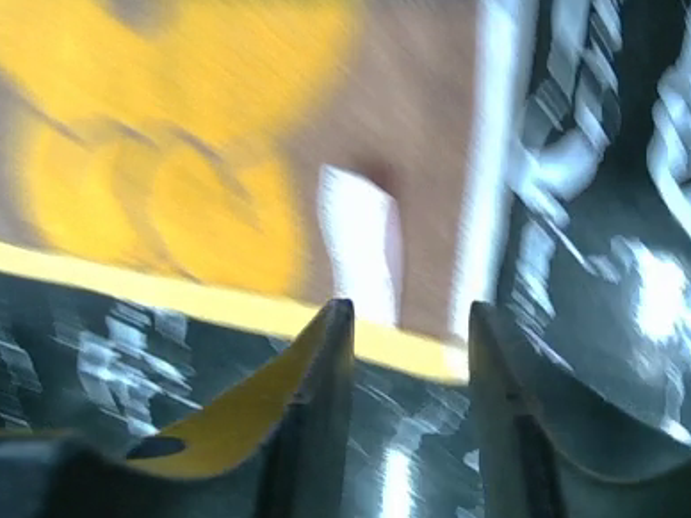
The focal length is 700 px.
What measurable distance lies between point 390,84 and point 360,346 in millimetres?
94

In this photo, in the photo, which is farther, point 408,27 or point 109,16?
point 109,16

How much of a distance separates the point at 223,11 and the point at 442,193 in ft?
0.308

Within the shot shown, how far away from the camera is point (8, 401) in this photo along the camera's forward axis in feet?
1.168

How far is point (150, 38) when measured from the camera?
0.247 metres

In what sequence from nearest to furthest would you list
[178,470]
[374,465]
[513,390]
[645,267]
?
[178,470]
[513,390]
[645,267]
[374,465]

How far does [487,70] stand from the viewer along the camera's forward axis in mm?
200

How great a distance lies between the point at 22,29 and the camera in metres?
0.271

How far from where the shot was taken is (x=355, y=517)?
285 millimetres

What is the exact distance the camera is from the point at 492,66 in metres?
0.199

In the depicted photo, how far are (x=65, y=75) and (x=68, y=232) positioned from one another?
65mm

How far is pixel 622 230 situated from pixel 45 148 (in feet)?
0.727

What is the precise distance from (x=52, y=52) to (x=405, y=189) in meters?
0.146

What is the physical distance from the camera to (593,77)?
0.615ft

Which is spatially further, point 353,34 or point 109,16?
point 109,16

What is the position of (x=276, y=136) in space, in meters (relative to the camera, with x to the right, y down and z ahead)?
(-0.023, -0.042, 0.238)

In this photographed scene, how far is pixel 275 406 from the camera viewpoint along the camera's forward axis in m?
0.092

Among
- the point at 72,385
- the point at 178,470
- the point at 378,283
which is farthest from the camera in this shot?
the point at 72,385

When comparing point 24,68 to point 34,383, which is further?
point 34,383

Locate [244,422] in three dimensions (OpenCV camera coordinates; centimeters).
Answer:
(-1.2, 2.0, 8.7)

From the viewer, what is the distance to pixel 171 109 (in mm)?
253

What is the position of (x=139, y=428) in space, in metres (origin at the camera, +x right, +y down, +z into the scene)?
(-0.090, 0.074, 0.322)

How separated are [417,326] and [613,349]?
2.57 inches
